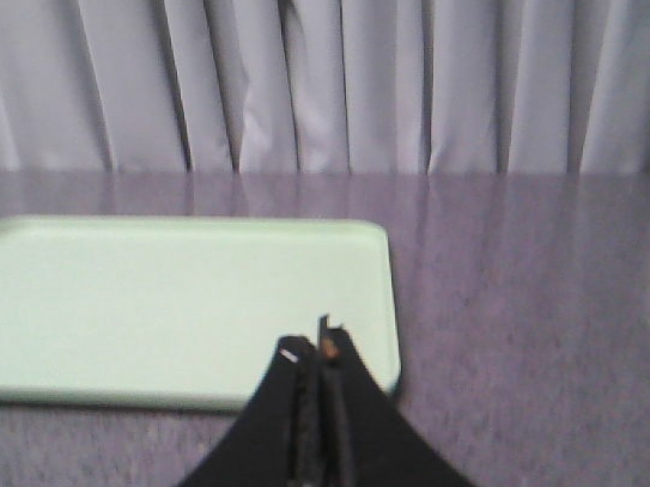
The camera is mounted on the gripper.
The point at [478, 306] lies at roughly 431 mm from the camera.
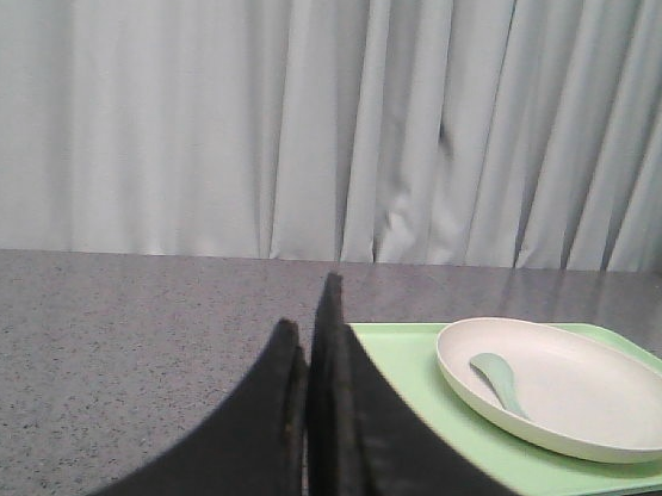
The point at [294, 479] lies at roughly 78 mm from the camera.
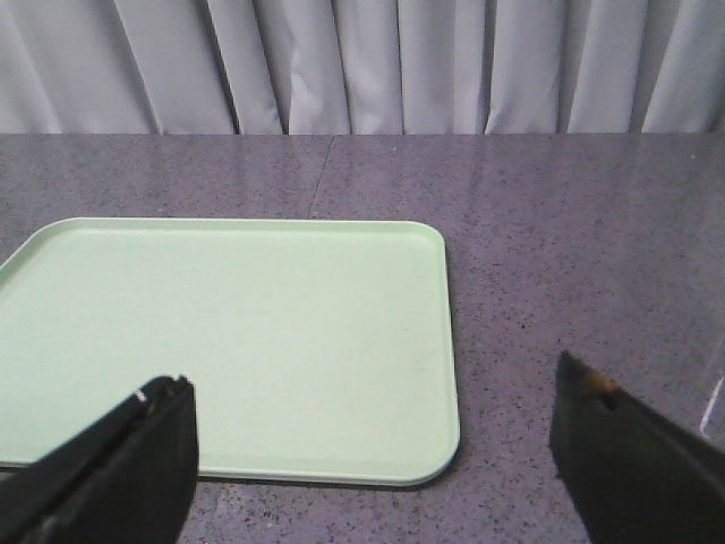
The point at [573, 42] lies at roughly 660 mm from the camera.
